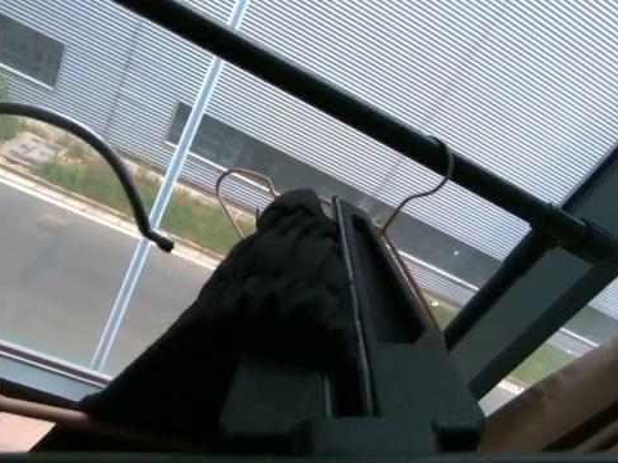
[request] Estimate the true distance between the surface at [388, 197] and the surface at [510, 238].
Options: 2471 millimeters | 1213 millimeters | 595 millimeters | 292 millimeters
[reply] 292 millimeters
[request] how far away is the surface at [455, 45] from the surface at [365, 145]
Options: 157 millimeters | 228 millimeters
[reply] 228 millimeters
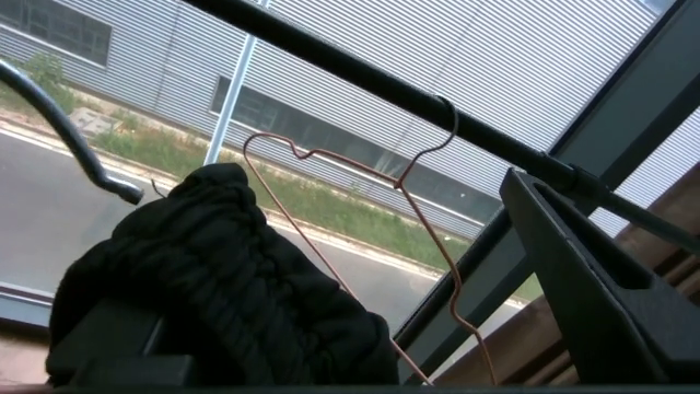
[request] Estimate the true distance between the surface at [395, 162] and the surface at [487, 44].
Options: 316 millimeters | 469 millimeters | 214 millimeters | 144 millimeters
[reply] 316 millimeters
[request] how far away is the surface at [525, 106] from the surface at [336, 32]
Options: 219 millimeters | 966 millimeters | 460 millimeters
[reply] 460 millimeters
